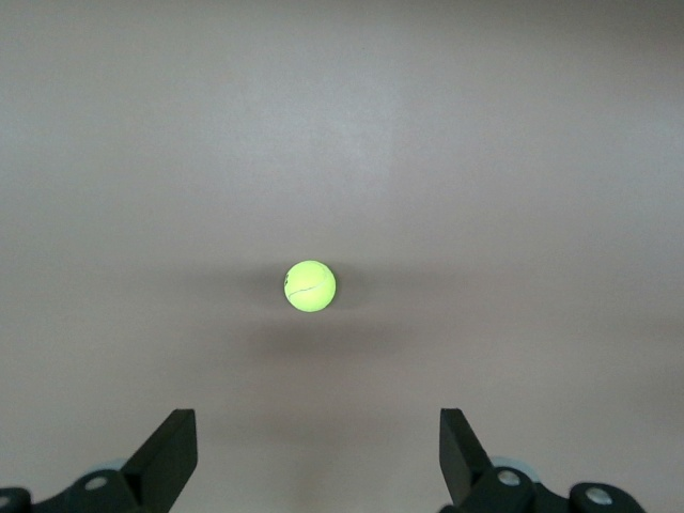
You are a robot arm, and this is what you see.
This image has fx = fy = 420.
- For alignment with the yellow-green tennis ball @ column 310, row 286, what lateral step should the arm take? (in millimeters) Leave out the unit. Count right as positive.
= -32
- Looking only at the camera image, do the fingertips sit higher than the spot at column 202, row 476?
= yes
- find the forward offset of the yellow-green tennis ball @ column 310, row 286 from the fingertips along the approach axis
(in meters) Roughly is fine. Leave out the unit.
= 0.34
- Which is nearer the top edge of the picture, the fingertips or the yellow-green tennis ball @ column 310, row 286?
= the yellow-green tennis ball @ column 310, row 286
